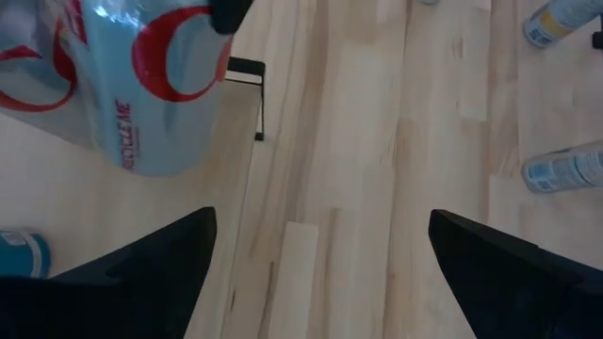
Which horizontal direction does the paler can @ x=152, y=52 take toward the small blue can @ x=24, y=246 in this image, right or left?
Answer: left
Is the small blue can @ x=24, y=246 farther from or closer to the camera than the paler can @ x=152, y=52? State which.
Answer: farther
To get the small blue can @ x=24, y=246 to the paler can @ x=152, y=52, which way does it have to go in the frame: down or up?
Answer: up
